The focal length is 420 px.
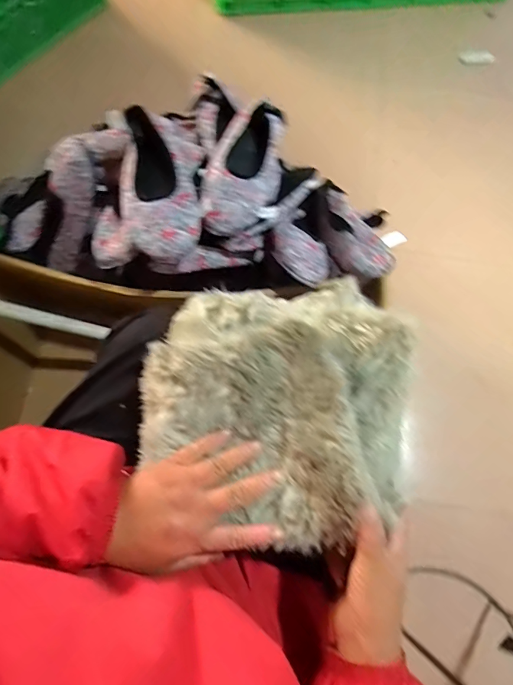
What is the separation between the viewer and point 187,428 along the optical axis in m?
0.412

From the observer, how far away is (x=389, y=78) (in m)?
1.256

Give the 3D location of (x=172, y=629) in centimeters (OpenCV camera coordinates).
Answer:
(-5.7, 19.5, 28.4)

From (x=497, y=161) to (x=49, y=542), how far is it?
4.642 ft

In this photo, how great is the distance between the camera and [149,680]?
232 millimetres

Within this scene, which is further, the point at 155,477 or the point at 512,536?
the point at 512,536

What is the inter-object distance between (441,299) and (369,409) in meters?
0.861

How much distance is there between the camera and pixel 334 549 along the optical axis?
412 millimetres

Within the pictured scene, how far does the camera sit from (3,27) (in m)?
1.112

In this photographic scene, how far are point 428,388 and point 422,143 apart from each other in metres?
0.712

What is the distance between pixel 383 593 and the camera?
1.132 feet

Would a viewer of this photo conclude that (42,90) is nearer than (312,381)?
No

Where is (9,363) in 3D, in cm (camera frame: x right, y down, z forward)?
(-51.1, 4.3, 86.6)

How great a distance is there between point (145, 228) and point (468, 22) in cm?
146.3

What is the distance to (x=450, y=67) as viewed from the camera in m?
1.300

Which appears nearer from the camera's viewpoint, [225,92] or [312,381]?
[312,381]

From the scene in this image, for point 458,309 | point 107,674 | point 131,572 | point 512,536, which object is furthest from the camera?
point 458,309

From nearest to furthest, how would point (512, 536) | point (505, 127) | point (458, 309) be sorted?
point (512, 536)
point (458, 309)
point (505, 127)

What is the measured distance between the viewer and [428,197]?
46.95 inches

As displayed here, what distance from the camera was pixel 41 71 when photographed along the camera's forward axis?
4.059ft

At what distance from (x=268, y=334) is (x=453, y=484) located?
2.655 feet

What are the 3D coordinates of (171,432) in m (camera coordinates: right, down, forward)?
(-0.083, 0.088, 0.409)

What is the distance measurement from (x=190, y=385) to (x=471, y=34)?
1.608 m
